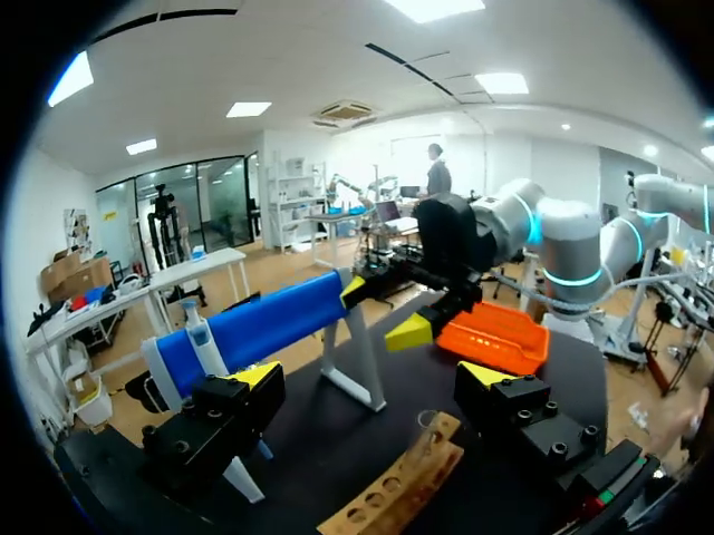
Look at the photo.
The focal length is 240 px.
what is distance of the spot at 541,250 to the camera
Maybe 0.27 meters.
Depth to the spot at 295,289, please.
I'd say 0.29 meters.
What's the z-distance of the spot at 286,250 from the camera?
Approximately 4.50 meters.
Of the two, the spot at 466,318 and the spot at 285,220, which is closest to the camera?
That would be the spot at 466,318.
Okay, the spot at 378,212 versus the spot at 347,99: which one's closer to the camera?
It looks like the spot at 378,212 is nearer.
